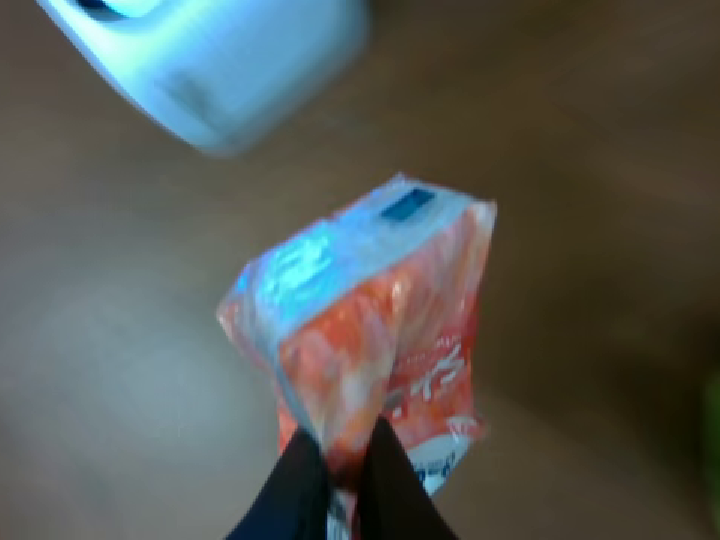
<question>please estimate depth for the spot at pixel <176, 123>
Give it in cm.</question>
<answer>16.9cm, roughly.</answer>
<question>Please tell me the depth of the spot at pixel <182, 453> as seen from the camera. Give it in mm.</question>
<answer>Somewhere near 216mm.</answer>
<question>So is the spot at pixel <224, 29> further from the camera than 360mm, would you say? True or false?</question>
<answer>False</answer>
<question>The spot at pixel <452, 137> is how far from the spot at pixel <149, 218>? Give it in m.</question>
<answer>About 0.144m, straight-line.</answer>
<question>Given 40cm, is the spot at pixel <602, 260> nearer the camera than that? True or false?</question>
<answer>True</answer>
